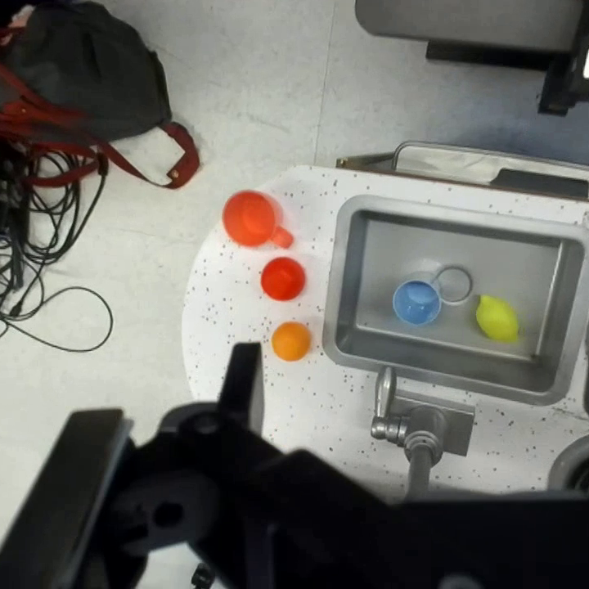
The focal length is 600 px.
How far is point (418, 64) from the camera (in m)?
1.097
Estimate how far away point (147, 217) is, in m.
1.312
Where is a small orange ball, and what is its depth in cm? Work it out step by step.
Position in the image: (290, 341)
Edges: (271, 341), (312, 341)
Apparent size = 312 - 271 = 41 px
Actual size: about 4.3 cm
Depth = focal length * actual size / apparent size = 600 * 4.3 / 41 = 62.9 cm
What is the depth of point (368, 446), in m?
0.671
